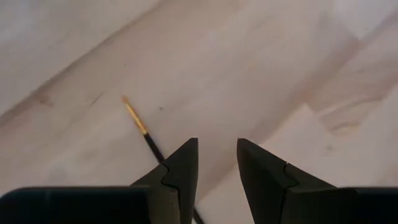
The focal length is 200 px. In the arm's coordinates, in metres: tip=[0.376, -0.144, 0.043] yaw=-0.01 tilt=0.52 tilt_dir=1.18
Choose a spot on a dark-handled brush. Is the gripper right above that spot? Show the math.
Dark-handled brush: pixel (142, 129)
Spot straight below the gripper: (202, 146)
Error right in the picture ≈ -0.044 m
Error up in the picture ≈ 0.013 m
Picture right, in the arm's axes = (cos(yaw), sin(yaw)) = (cos(-0.01), sin(-0.01)) = (1.000, -0.010)
Picture up, in the arm's axes = (-sin(yaw), cos(yaw)) = (0.010, 1.000)
Move = error right * picture right + error up * picture up = -0.044 * (1.000, -0.010) + 0.013 * (0.010, 1.000) = (-0.044, 0.013) m
Goal = tip + move = (0.376, -0.144) + (-0.044, 0.013) = (0.332, -0.131) m
Distance to move = sqrt((-0.044)^2 + 0.013^2) = 0.046 m
Lined up (within 0.02 m)? 0.046 >= 0.02, so no
